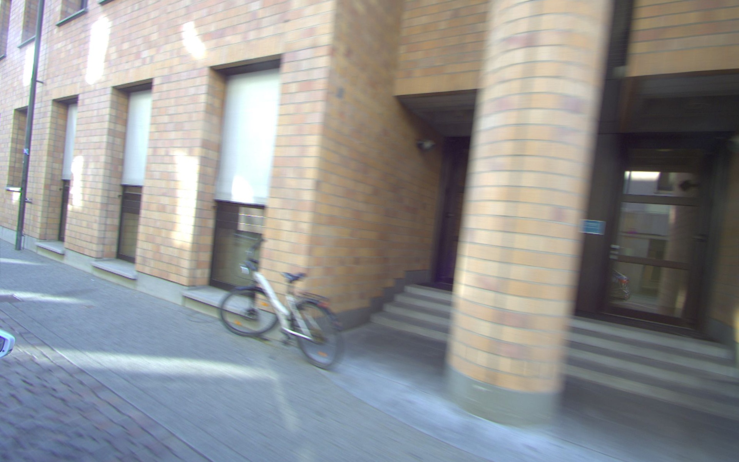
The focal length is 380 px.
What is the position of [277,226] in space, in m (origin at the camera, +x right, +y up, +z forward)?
(-1.16, 0.17, 4.71)

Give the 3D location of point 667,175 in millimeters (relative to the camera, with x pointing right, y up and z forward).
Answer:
(6794, 1449, 8708)

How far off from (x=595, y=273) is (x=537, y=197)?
160 inches

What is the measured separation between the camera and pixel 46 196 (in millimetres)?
8879

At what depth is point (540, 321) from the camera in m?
3.14

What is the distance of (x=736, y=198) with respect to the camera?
5.20 metres

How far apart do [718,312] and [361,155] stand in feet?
17.8

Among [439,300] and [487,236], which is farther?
[439,300]

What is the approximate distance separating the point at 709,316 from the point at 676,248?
3.76 metres

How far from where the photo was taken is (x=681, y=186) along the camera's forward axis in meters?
8.85

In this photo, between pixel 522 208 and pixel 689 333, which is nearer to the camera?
pixel 522 208

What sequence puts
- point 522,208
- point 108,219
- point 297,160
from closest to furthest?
point 522,208
point 297,160
point 108,219

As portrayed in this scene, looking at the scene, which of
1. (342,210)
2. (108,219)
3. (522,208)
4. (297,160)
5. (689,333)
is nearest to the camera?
(522,208)

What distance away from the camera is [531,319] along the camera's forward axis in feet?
10.3

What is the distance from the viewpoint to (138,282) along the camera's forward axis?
20.9 ft

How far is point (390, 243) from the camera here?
6.20 metres

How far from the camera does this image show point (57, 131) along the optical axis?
8.93 meters

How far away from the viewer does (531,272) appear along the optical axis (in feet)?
10.3

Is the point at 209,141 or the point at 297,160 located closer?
the point at 297,160

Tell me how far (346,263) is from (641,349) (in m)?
3.95

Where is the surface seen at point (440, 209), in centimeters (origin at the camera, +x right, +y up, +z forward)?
(140, 62, 770)

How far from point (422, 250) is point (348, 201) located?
2752 mm

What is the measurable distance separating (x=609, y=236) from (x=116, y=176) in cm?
904
